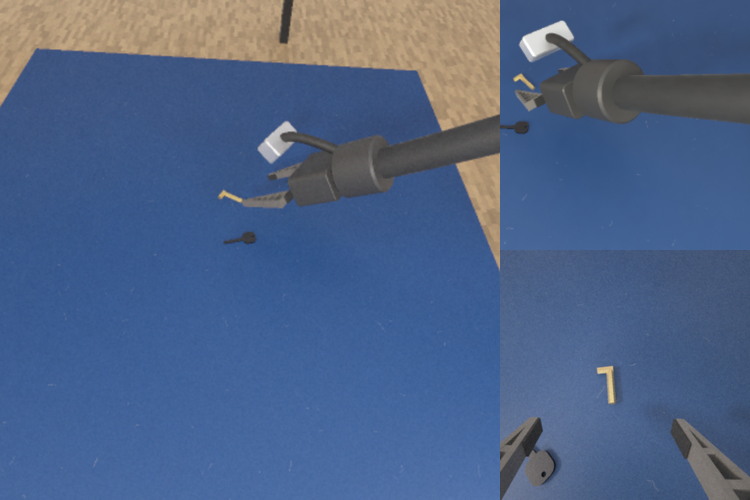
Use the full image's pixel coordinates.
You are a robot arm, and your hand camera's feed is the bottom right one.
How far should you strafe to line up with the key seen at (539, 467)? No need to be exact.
left: 2 inches

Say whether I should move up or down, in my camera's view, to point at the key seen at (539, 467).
down

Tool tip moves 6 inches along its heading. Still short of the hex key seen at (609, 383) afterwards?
no

